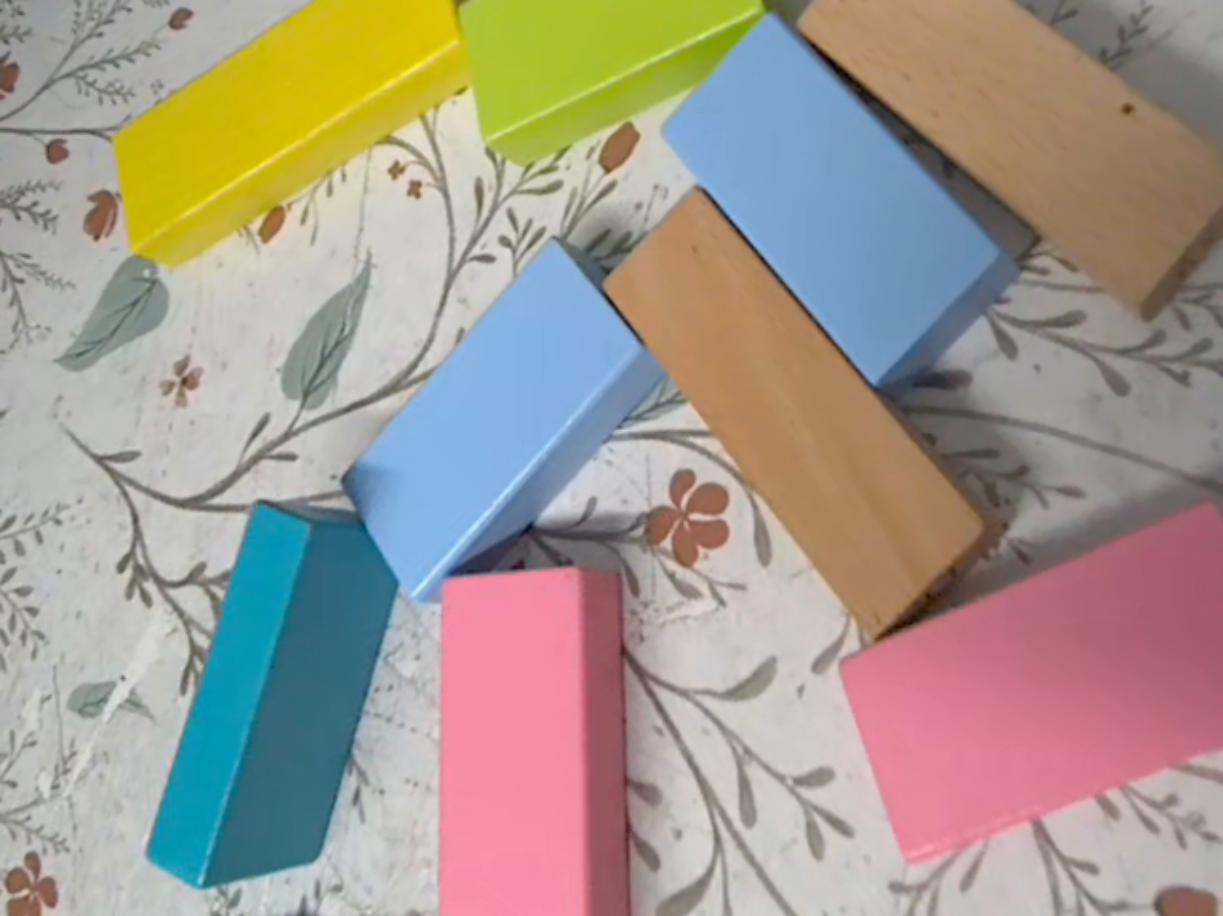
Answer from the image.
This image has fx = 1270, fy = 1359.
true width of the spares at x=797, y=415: 2.4 centimetres
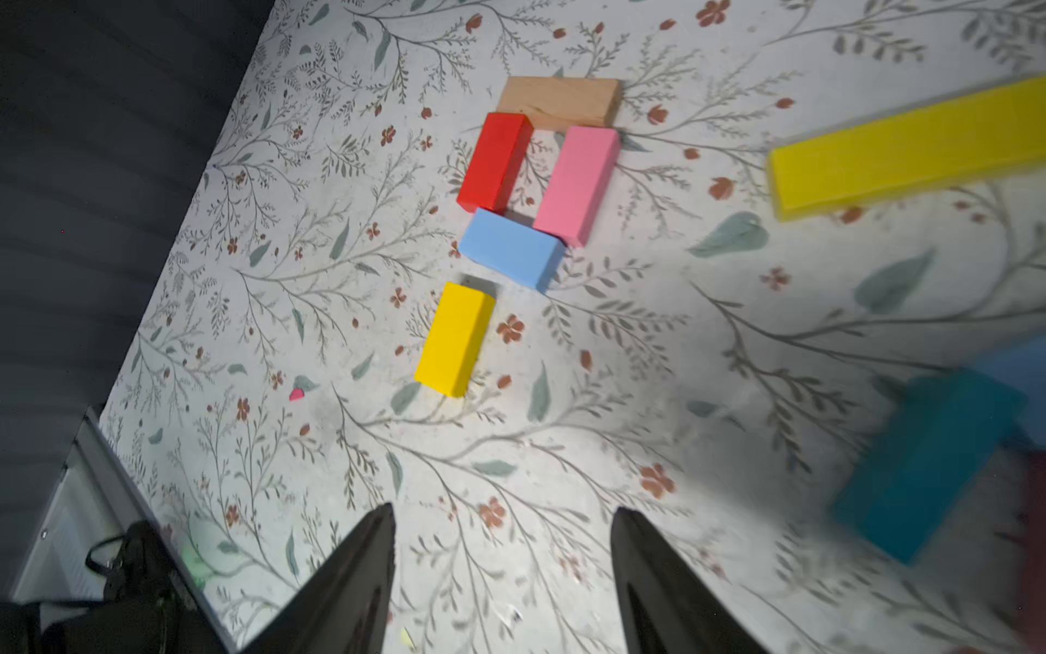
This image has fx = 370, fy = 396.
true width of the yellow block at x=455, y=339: 3.3 centimetres
